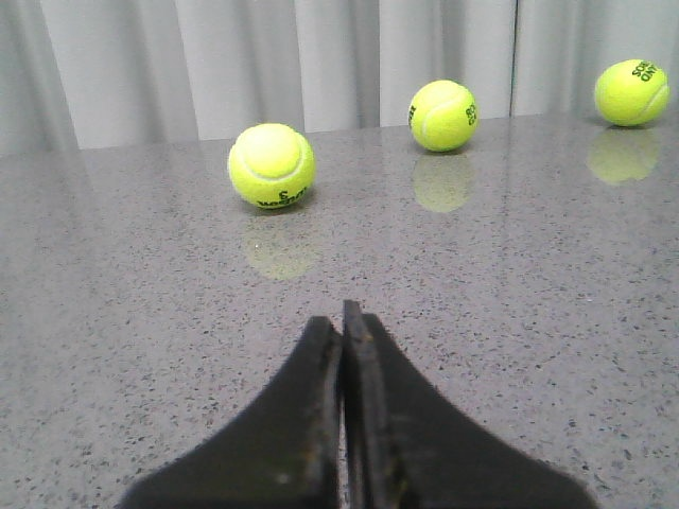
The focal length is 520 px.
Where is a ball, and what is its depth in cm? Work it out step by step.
Location: (272, 163)
Edge pixels: (228, 165), (314, 165)
Size in the image = 314 - 228 = 86 px
True size ≈ 6.6 cm
Distance from the camera = focal length · true size / size in the image = 520 · 6.6 / 86 = 39.9 cm
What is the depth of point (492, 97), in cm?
62.9
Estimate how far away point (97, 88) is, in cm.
63.8
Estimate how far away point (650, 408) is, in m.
0.198
